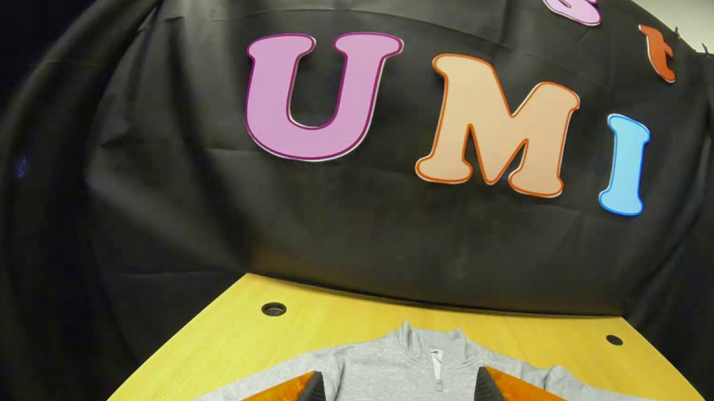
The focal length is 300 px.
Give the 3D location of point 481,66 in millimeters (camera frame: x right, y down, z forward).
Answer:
(222, -308, 488)

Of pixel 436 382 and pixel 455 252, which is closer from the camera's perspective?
pixel 436 382

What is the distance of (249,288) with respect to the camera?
0.614m

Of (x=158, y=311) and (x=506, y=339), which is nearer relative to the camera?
(x=506, y=339)

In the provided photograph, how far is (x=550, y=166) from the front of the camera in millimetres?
513

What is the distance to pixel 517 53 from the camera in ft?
1.558

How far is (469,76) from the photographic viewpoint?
496 mm

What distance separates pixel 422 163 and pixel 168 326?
30.08 inches

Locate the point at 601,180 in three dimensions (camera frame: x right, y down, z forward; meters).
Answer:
(0.533, -0.080, 0.497)

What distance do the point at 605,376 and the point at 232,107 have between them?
981 mm

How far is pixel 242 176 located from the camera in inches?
23.92

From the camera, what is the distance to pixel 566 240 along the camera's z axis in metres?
0.526

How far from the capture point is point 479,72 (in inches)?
19.36

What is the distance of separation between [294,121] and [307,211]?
0.209 metres

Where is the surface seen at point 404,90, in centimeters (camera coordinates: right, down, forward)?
(7.9, -23.8, 51.9)

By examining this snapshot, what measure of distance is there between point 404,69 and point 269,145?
0.309m

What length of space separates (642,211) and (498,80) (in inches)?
19.97

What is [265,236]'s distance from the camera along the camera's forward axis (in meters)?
0.639

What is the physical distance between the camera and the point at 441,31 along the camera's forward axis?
19.04 inches

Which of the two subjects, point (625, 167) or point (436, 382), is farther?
point (625, 167)

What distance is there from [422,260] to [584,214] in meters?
0.390
